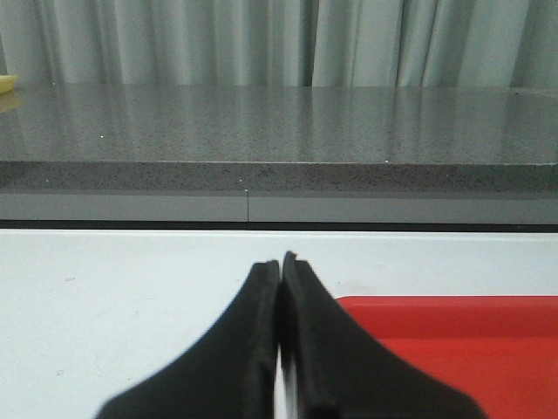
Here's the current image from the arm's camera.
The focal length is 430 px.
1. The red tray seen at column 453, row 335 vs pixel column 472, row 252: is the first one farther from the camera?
no
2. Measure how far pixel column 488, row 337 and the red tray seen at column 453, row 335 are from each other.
3.1 cm
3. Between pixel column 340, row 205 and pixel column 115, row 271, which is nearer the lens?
pixel column 115, row 271
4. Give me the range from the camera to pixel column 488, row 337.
37.8 cm
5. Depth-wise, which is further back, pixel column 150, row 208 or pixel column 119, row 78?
pixel column 119, row 78
